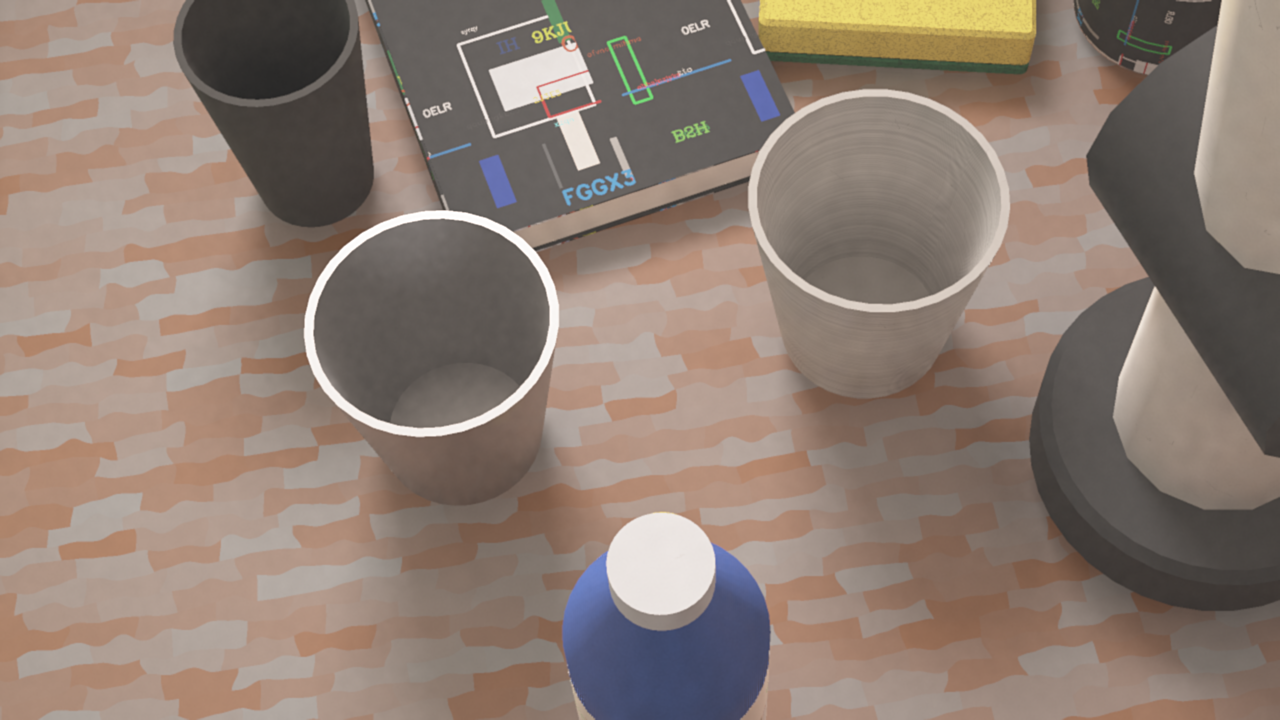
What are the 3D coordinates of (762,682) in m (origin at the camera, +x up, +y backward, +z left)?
(-0.098, -0.608, -0.037)

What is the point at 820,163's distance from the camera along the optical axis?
2.452 feet

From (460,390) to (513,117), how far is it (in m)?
0.117

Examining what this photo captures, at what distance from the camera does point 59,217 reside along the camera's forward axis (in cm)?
82.7

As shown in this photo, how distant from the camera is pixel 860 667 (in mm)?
727

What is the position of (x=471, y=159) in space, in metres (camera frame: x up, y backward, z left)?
(0.081, -0.807, 0.068)

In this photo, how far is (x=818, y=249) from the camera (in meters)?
0.789

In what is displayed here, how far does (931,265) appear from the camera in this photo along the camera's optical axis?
2.560 feet

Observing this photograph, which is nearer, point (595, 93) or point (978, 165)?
point (978, 165)

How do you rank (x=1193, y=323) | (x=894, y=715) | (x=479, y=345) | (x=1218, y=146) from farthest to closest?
(x=479, y=345) → (x=894, y=715) → (x=1193, y=323) → (x=1218, y=146)

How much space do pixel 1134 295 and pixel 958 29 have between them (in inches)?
5.54

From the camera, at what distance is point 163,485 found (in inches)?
30.34

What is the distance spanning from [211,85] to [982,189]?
295mm

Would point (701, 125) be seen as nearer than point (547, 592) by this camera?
No

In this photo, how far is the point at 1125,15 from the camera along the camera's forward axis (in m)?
0.808

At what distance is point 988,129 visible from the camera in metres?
0.829

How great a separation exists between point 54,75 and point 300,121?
0.177 meters
